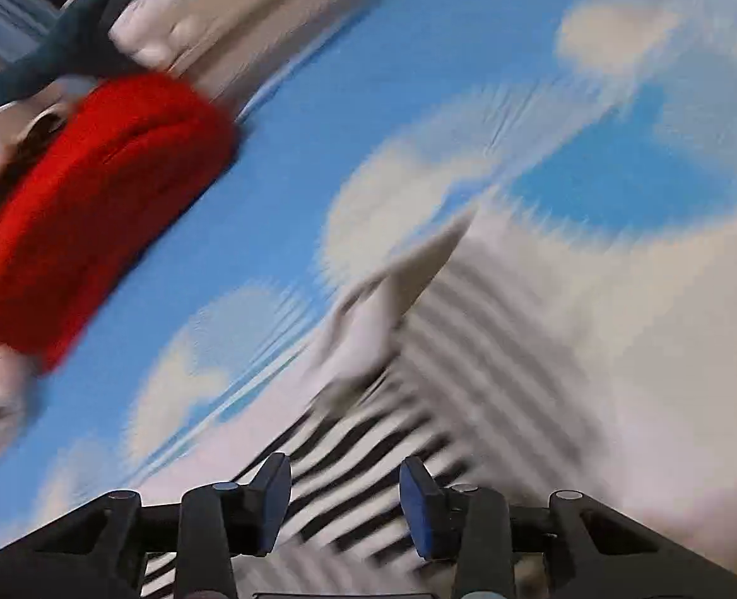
Please compare point (420, 158) and point (121, 112) and say which is nearer to the camera. Answer in a sentence.
Point (420, 158) is closer.
Please compare point (218, 550) and point (680, 223) and say which is nearer to the camera. Answer in a sentence.
Point (218, 550) is closer.
Please compare point (43, 367) and point (727, 385) and say which is nearer to the camera. Answer in a sentence.
Point (727, 385) is closer.
